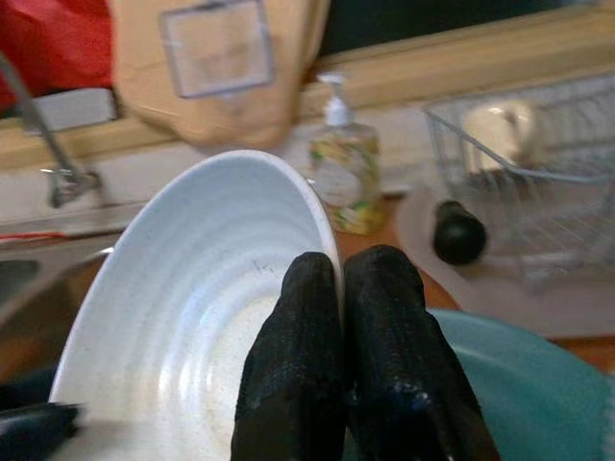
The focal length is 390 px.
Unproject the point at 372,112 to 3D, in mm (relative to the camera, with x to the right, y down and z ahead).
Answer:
(91, -159, 541)

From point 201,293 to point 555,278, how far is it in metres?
0.29

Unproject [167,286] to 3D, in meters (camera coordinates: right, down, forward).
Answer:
(-0.075, 0.033, 0.206)

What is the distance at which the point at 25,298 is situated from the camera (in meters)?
0.51

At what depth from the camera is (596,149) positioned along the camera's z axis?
498mm

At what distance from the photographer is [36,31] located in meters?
0.59

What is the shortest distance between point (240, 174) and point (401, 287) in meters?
0.11

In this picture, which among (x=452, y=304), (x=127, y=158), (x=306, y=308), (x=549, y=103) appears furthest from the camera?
(x=127, y=158)

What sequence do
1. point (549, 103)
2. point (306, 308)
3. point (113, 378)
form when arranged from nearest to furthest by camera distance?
point (306, 308) < point (113, 378) < point (549, 103)

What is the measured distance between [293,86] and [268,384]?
522mm

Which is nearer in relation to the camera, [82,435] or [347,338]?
[347,338]

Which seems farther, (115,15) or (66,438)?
(115,15)

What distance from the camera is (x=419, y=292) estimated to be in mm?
78

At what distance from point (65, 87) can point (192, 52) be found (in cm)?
27.4

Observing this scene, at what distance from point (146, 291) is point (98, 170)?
0.52 m

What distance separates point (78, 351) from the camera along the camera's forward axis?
0.640ft

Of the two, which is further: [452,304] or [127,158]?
[127,158]

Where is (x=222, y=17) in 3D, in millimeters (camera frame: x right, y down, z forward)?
(-107, -262, 483)

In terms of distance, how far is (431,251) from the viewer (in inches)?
14.77

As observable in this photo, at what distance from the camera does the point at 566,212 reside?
0.38 m

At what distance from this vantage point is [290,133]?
56.6 cm

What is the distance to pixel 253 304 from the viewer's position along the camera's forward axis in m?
0.18

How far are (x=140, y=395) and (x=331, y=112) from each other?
1.133 ft
